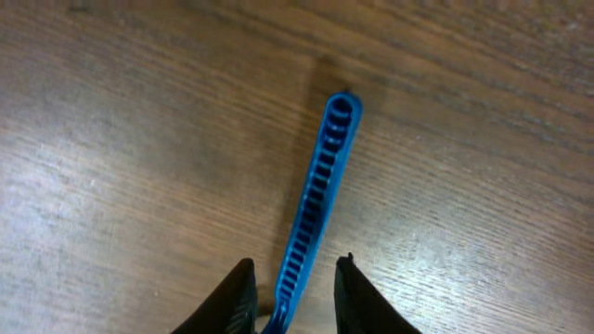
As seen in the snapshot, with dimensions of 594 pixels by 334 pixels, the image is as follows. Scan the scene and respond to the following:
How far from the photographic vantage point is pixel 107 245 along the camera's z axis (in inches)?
4.83

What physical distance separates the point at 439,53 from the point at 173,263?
0.419ft

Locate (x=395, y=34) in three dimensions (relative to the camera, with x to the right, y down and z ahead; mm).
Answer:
(31, -42, 94)

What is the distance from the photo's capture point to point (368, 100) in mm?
101

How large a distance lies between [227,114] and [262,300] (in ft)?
0.270

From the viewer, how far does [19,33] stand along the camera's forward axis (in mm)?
95

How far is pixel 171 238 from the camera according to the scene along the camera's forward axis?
121mm

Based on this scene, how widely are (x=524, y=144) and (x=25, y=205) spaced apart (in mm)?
189

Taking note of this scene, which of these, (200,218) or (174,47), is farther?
(200,218)

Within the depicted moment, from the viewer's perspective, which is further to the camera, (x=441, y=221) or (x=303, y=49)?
(x=441, y=221)

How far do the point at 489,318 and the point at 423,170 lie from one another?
83 mm

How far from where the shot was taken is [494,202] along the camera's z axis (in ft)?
0.373

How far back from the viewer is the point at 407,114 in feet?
0.336

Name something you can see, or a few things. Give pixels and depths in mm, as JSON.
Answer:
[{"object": "tabletop", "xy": [483, 167], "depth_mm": 109}, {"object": "blue razor", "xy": [319, 186], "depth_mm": 107}]

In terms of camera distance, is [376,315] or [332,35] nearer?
[376,315]

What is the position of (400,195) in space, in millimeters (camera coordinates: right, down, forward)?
(39, 10, 113)

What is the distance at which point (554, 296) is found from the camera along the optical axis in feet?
0.425

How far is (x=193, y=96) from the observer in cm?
10.1
